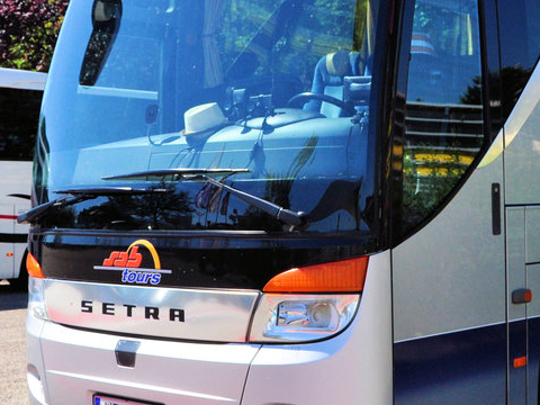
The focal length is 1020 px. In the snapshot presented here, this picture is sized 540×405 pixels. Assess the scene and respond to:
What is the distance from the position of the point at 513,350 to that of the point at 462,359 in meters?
0.46

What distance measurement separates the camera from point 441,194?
15.8ft

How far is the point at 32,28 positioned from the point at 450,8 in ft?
69.4

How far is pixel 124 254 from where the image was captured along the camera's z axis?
5.12 m

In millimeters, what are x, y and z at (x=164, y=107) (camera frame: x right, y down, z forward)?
(-522, -481, 5195)

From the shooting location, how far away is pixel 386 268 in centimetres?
450

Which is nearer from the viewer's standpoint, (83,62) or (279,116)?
(279,116)

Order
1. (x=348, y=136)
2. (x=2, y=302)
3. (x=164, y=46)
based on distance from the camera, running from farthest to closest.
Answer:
1. (x=2, y=302)
2. (x=164, y=46)
3. (x=348, y=136)

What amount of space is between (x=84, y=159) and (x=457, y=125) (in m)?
1.97

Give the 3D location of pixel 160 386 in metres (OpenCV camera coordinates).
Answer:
(-0.50, 0.86, 4.91)

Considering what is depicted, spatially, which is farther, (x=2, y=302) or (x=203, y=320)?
(x=2, y=302)

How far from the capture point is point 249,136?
4755mm

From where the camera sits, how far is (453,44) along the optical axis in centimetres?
496

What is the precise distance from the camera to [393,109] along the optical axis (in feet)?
14.9

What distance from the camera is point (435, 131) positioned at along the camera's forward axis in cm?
480

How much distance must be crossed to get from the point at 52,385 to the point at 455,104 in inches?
101

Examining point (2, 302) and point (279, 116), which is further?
point (2, 302)

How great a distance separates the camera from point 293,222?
446cm

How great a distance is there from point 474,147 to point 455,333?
930 millimetres

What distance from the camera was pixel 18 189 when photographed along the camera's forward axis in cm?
1587

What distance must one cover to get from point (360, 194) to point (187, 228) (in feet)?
2.90

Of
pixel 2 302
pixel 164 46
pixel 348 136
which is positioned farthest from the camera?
pixel 2 302

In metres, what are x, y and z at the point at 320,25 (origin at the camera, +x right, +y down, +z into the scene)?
(0.24, -0.83, 4.76)
